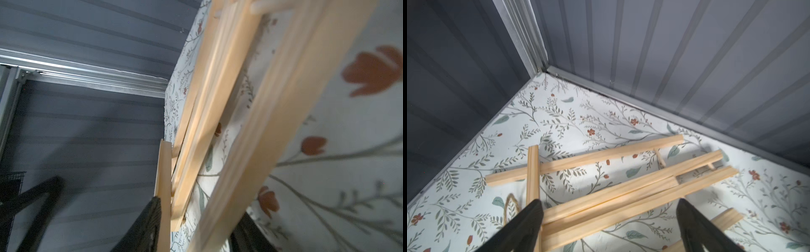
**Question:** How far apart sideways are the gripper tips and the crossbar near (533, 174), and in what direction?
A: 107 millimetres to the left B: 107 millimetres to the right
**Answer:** A

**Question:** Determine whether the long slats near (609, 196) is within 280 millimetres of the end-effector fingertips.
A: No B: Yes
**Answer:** B

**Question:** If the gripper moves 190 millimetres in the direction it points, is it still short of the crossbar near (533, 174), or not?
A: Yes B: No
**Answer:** B

